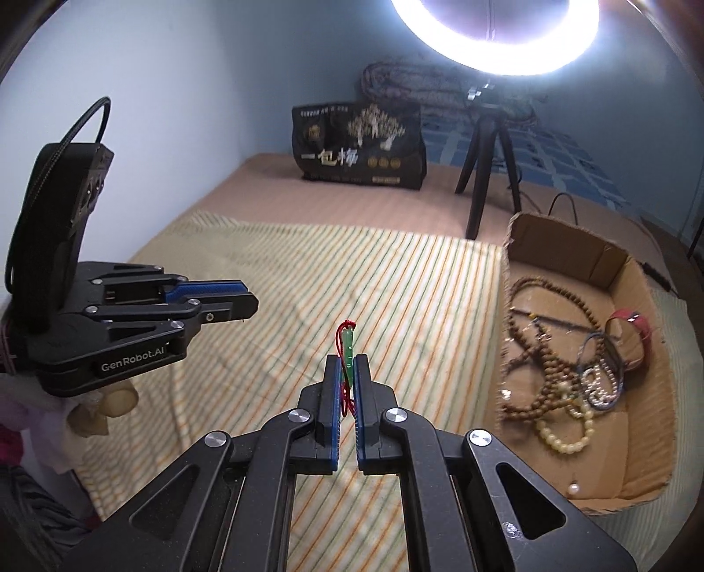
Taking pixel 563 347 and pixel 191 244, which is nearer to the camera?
pixel 563 347

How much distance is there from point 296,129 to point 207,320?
42.2 cm

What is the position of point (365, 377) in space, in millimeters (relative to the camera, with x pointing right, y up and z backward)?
(7, -33, -101)

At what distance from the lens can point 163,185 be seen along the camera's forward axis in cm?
42.9

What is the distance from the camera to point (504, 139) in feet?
0.875

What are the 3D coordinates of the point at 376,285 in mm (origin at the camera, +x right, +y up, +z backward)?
(31, 6, -271)

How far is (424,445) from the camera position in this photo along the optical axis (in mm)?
64

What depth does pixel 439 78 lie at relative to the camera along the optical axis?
0.741 m

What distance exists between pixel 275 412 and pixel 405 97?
112.3 centimetres

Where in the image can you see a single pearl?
(573,489)

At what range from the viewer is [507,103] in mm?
688

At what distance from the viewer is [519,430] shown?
144 mm

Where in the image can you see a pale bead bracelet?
(567, 440)

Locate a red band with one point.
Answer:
(633,321)

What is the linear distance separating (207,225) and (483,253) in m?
0.422

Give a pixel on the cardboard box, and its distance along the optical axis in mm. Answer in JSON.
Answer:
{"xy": [506, 308], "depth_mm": 154}

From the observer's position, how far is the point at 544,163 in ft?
1.726

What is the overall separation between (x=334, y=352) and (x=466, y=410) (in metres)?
0.116

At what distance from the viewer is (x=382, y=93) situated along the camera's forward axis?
869 millimetres

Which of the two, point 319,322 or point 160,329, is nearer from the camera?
point 160,329

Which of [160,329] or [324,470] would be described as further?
[160,329]

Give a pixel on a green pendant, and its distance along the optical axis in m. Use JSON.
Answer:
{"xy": [349, 348], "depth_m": 0.125}
